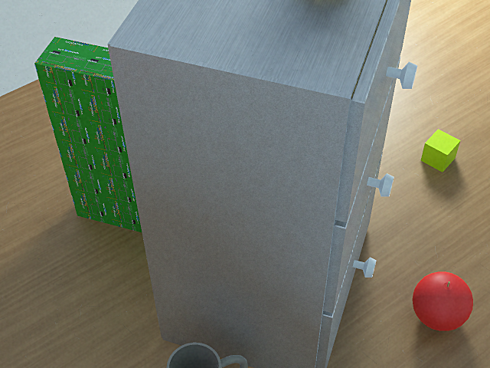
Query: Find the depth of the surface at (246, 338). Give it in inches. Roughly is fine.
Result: 38
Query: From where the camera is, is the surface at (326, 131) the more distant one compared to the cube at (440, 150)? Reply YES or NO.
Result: NO
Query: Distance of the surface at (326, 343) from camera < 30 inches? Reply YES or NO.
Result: NO
